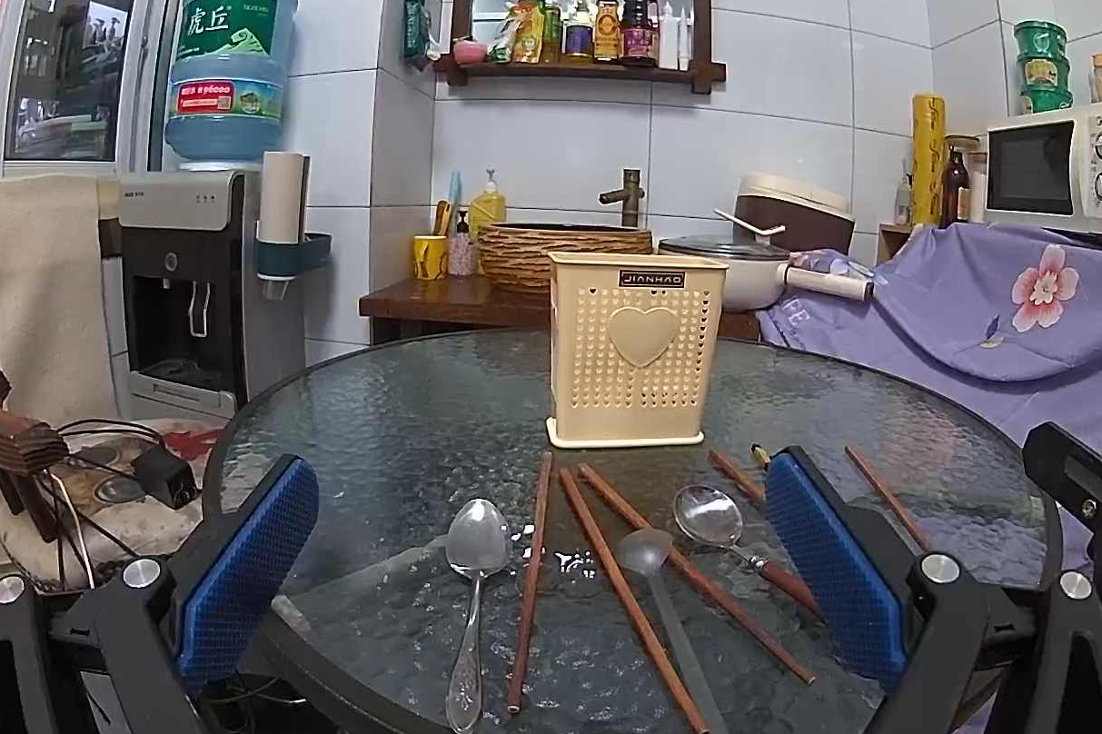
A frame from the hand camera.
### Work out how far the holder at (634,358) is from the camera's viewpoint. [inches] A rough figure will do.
17 in

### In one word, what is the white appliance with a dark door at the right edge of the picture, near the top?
Microwave

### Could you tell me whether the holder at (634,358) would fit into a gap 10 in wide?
yes

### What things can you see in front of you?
I can see a round glass table with spoons, wooden chopsticks and a cream perforated container, with a water dispenser, a pot, a tap, a shelf of bottles and a microwave behind it.

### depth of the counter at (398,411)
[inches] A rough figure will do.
20 in

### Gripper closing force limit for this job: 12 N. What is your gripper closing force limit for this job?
My gripper closing force limit is 12 N.

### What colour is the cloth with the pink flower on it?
Light purple

